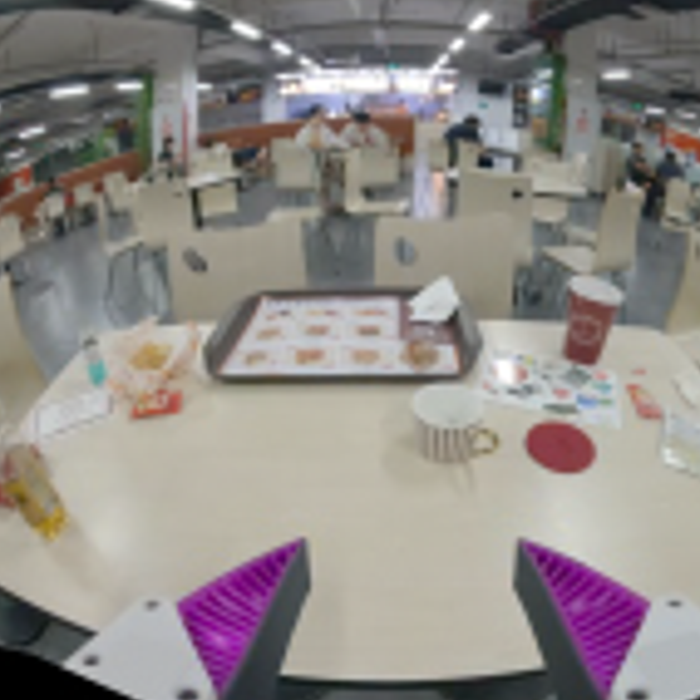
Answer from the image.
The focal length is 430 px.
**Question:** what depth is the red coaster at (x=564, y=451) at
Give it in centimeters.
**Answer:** 45.9 cm

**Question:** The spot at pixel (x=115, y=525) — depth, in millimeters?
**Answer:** 398 mm

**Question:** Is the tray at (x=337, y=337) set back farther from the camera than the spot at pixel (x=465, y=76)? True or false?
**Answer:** false

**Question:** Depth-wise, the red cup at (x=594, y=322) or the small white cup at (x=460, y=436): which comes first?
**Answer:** the small white cup

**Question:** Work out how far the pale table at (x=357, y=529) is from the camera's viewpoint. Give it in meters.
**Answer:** 0.392 m

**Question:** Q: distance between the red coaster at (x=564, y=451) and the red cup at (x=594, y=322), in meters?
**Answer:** 0.226 m

